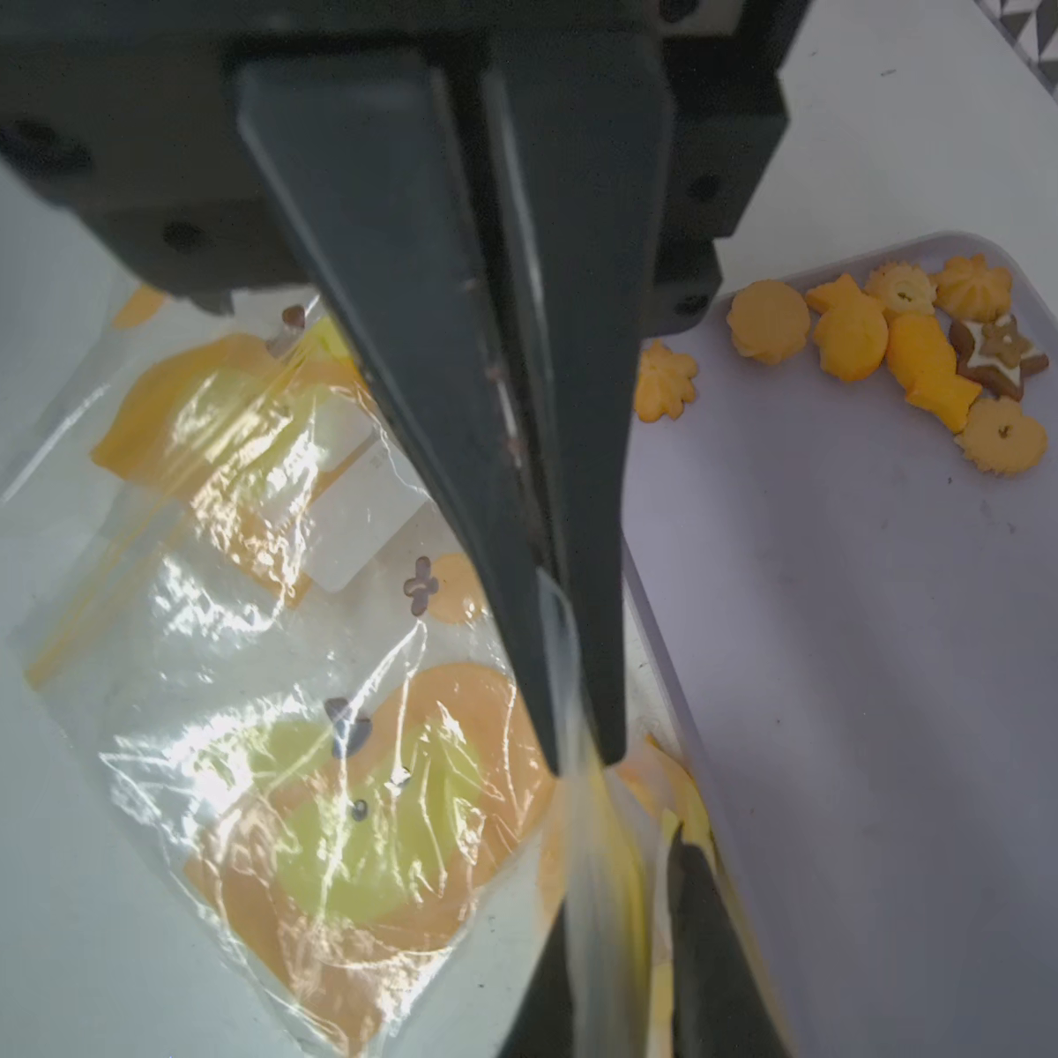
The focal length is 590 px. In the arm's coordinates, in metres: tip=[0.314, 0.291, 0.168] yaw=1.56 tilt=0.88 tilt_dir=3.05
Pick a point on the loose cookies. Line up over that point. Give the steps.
Loose cookies: at (904, 354)
Going straight down, the gripper lands at: (577, 879)
Gap right in the image: about 0.185 m
Gap up in the image: about 0.219 m
Image right, in the arm's axes = (cos(yaw), sin(yaw)) = (cos(1.56), sin(1.56)) = (0.011, 1.000)
Image up, in the arm's axes = (-sin(yaw), cos(yaw)) = (-1.000, 0.011)
Move = gap right * image right + gap up * image up = 0.185 * (0.011, 1.000) + 0.219 * (-1.000, 0.011) = (-0.217, 0.187) m
Target = tip + move = (0.314, 0.291) + (-0.217, 0.187) = (0.097, 0.478) m
Distance to move = sqrt((-0.217)^2 + 0.187^2) = 0.286 m
Lined up to begin with (within 0.02 m)? 0.286 >= 0.02, so no
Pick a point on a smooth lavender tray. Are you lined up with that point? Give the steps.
Smooth lavender tray: at (996, 733)
Going straight down, the gripper lands at: (577, 879)
Gap right in the image: about 0.199 m
Gap up in the image: about 0.042 m
Image right, in the arm's axes = (cos(yaw), sin(yaw)) = (cos(1.56), sin(1.56)) = (0.011, 1.000)
Image up, in the arm's axes = (-sin(yaw), cos(yaw)) = (-1.000, 0.011)
Move = gap right * image right + gap up * image up = 0.199 * (0.011, 1.000) + 0.042 * (-1.000, 0.011) = (-0.040, 0.199) m
Target = tip + move = (0.314, 0.291) + (-0.040, 0.199) = (0.274, 0.490) m
Distance to move = sqrt((-0.040)^2 + 0.199^2) = 0.203 m
Lined up (within 0.02 m)? 0.203 >= 0.02, so no
